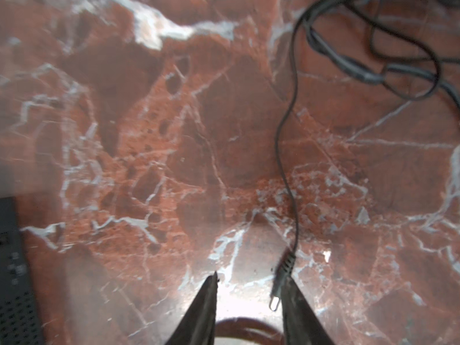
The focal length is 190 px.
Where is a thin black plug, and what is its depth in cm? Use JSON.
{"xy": [287, 265], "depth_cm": 11.9}
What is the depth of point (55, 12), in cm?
12.9
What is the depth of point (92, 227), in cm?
14.3
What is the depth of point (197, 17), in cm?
11.3
